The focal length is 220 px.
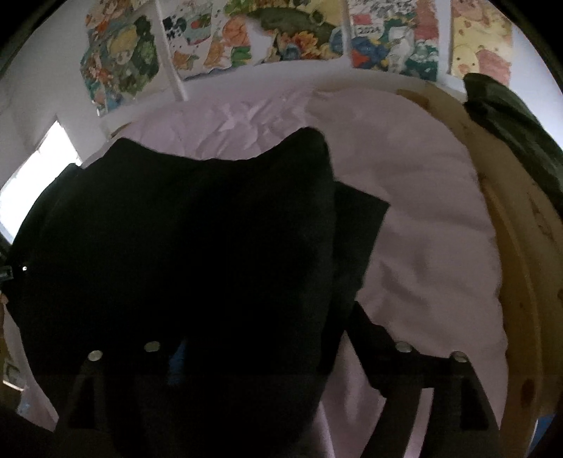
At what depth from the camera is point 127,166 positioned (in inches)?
6.53

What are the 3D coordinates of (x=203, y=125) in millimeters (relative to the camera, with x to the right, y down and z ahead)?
(-169, -263, 412)

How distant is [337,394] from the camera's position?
0.111 metres

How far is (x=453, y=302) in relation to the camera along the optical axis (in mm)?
130

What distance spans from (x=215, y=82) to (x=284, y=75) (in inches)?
8.57

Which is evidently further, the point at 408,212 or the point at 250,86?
the point at 250,86

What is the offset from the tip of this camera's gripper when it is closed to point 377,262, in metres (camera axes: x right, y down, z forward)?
(0.085, -0.019, 0.047)

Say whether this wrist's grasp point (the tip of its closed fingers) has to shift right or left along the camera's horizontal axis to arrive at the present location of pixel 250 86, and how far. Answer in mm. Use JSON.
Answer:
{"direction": "left", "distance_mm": 87}

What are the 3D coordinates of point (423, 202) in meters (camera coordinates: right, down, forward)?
(0.157, -0.044, 0.196)

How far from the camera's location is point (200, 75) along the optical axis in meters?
0.489

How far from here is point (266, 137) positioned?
37.0 centimetres

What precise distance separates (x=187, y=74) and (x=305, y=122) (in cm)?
46.6

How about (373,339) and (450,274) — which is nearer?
(373,339)

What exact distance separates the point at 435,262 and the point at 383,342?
0.130m

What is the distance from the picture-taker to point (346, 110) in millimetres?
343

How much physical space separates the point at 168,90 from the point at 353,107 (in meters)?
0.620

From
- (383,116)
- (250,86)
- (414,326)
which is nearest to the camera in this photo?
(414,326)

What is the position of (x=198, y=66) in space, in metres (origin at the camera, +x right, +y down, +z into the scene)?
(-0.244, -0.534, 0.459)

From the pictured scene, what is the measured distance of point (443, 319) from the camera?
0.125 meters

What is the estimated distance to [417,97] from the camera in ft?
1.261

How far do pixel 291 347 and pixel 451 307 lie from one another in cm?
14.8

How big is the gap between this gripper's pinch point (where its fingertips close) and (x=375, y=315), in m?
0.077

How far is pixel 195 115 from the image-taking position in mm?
428

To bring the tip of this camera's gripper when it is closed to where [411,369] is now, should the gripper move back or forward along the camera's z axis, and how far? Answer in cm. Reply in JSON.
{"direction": "back", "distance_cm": 7.3}

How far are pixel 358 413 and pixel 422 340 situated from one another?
0.070m

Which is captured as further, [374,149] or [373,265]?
[374,149]

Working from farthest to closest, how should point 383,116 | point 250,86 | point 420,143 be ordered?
1. point 250,86
2. point 383,116
3. point 420,143
